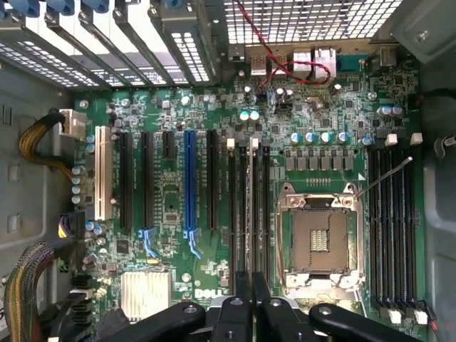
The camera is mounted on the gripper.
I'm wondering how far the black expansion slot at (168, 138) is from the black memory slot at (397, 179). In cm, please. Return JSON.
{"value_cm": 20.7}
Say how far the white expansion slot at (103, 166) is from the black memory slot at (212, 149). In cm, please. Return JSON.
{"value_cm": 10.0}
